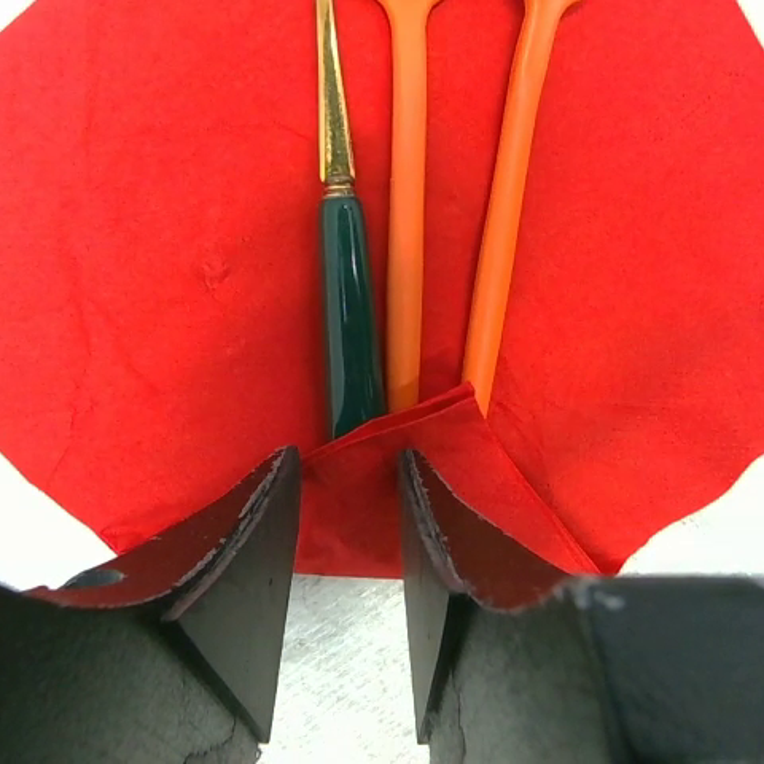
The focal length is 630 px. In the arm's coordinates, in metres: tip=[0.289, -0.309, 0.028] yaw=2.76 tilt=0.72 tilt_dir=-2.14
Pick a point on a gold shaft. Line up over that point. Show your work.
Gold shaft: at (335, 131)
Spot straight below the gripper: (351, 460)
Error right in the image ≈ -0.004 m
Error up in the image ≈ 0.075 m
Image right, in the arm's axes = (cos(yaw), sin(yaw)) = (cos(2.76), sin(2.76)) = (-0.928, 0.372)
Image up, in the arm's axes = (-sin(yaw), cos(yaw)) = (-0.372, -0.928)
Move = error right × image right + error up × image up = -0.004 × (-0.928, 0.372) + 0.075 × (-0.372, -0.928) = (-0.024, -0.071) m
New position = tip + move = (0.289, -0.309) + (-0.024, -0.071) = (0.265, -0.380) m
Distance to move = √((-0.024)² + (-0.071)²) = 0.075 m
Lined up to begin with (within 0.02 m)? 0.075 ≥ 0.02, so no
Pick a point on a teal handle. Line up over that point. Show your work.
Teal handle: at (355, 393)
Spot straight below the gripper: (351, 460)
Error right in the image ≈ 0.001 m
Error up in the image ≈ 0.016 m
Image right, in the arm's axes = (cos(yaw), sin(yaw)) = (cos(2.76), sin(2.76)) = (-0.928, 0.372)
Image up, in the arm's axes = (-sin(yaw), cos(yaw)) = (-0.372, -0.928)
Move = error right × image right + error up × image up = 0.001 × (-0.928, 0.372) + 0.016 × (-0.372, -0.928) = (-0.007, -0.014) m
New position = tip + move = (0.289, -0.309) + (-0.007, -0.014) = (0.282, -0.323) m
Distance to move = √((-0.007)² + (-0.014)²) = 0.016 m
Lined up to begin with (within 0.02 m)? 0.016 < 0.02, so yes
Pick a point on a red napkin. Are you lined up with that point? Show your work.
Red napkin: at (94, 223)
Spot straight below the gripper: (351, 460)
Error right in the image ≈ -0.057 m
Error up in the image ≈ 0.054 m
Image right, in the arm's axes = (cos(yaw), sin(yaw)) = (cos(2.76), sin(2.76)) = (-0.928, 0.372)
Image up, in the arm's axes = (-sin(yaw), cos(yaw)) = (-0.372, -0.928)
Move = error right × image right + error up × image up = -0.057 × (-0.928, 0.372) + 0.054 × (-0.372, -0.928) = (0.033, -0.071) m
New position = tip + move = (0.289, -0.309) + (0.033, -0.071) = (0.322, -0.380) m
Distance to move = √(0.033² + (-0.071)²) = 0.078 m
Lined up (within 0.02 m)? 0.078 ≥ 0.02, so no
